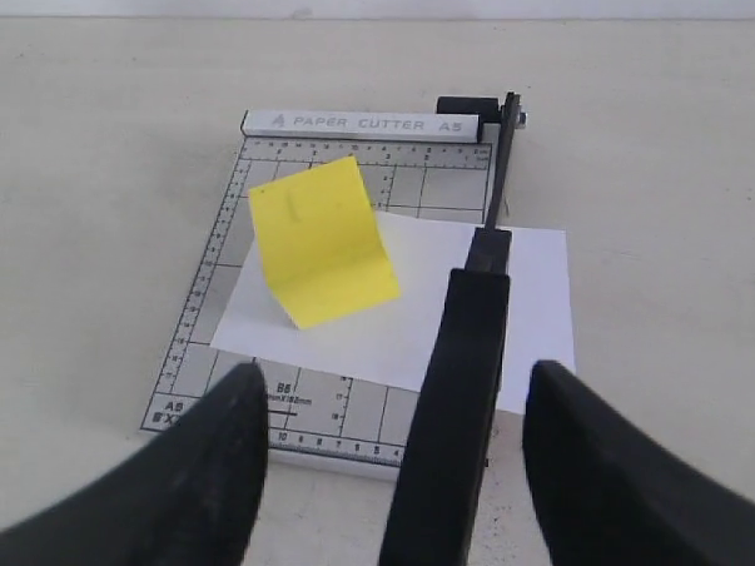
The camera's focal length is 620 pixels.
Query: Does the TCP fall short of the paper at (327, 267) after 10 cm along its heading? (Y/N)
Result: Y
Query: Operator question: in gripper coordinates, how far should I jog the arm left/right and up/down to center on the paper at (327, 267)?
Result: Move the gripper 3.2 cm to the left and 4.4 cm down.
